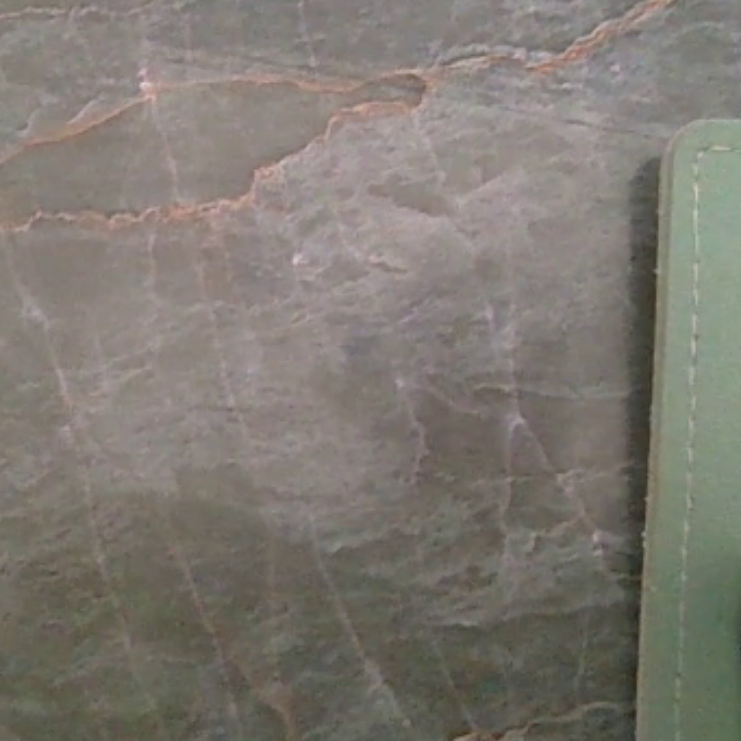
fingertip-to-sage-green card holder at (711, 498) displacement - right: 5 cm / up: 1 cm / forward: 1 cm
